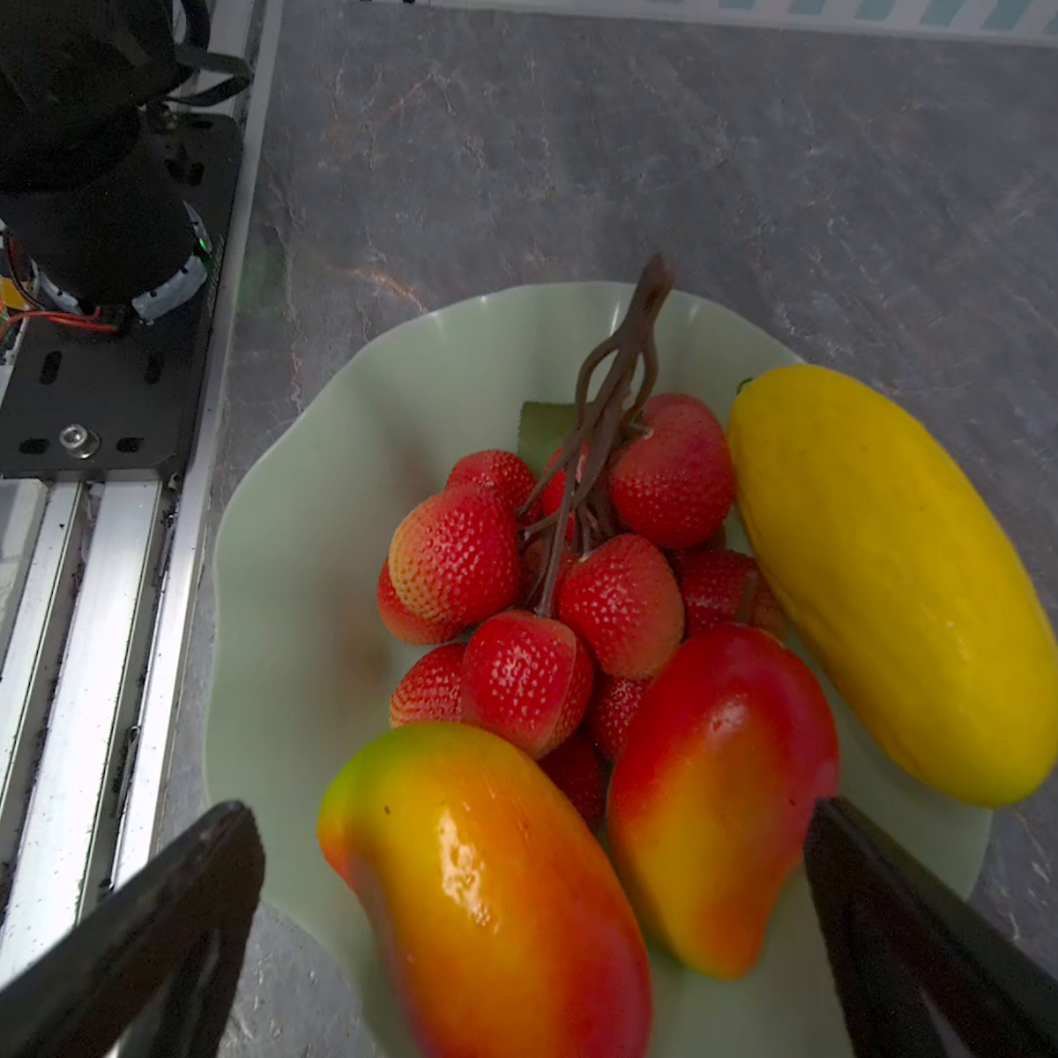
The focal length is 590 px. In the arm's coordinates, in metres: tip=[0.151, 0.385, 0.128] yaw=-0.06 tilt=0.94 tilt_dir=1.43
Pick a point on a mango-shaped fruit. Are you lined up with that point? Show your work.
Mango-shaped fruit: at (460, 846)
Spot straight below the gripper: (509, 838)
Offset right in the picture ≈ -0.010 m
Offset up in the picture ≈ -0.001 m
Picture right, in the arm's axes = (cos(yaw), sin(yaw)) = (cos(-0.06), sin(-0.06)) = (0.998, -0.060)
Picture up, in the arm's axes = (-sin(yaw), cos(yaw)) = (0.060, 0.998)
Move = offset right · picture right + offset up · picture up = -0.010 · (0.998, -0.060) + (-0.001) · (0.060, 0.998) = (-0.010, 0.000) m
New position = tip + move = (0.151, 0.385) + (-0.010, 0.000) = (0.141, 0.385) m
Distance to move = √((-0.010)² + 0.000²) = 0.010 m
Lined up (within 0.02 m)? 0.010 < 0.02, so yes
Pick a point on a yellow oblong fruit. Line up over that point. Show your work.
Yellow oblong fruit: at (890, 563)
Spot straight below the gripper: (509, 838)
Offset right in the picture ≈ 0.091 m
Offset up in the picture ≈ 0.055 m
Picture right, in the arm's axes = (cos(yaw), sin(yaw)) = (cos(-0.06), sin(-0.06)) = (0.998, -0.060)
Picture up, in the arm's axes = (-sin(yaw), cos(yaw)) = (0.060, 0.998)
Move = offset right · picture right + offset up · picture up = 0.091 · (0.998, -0.060) + 0.055 · (0.060, 0.998) = (0.094, 0.049) m
New position = tip + move = (0.151, 0.385) + (0.094, 0.049) = (0.245, 0.434) m
Distance to move = √(0.094² + 0.049²) = 0.106 m
Lined up to begin with (within 0.02 m)? 0.106 ≥ 0.02, so no
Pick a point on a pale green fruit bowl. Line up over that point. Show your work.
Pale green fruit bowl: at (425, 398)
Spot straight below the gripper: (509, 838)
Offset right in the picture ≈ -0.028 m
Offset up in the picture ≈ 0.132 m
Picture right, in the arm's axes = (cos(yaw), sin(yaw)) = (cos(-0.06), sin(-0.06)) = (0.998, -0.060)
Picture up, in the arm's axes = (-sin(yaw), cos(yaw)) = (0.060, 0.998)
Move = offset right · picture right + offset up · picture up = -0.028 · (0.998, -0.060) + 0.132 · (0.060, 0.998) = (-0.020, 0.133) m
New position = tip + move = (0.151, 0.385) + (-0.020, 0.133) = (0.131, 0.518) m
Distance to move = √((-0.020)² + 0.133²) = 0.134 m
Lined up to begin with (within 0.02 m)? 0.134 ≥ 0.02, so no
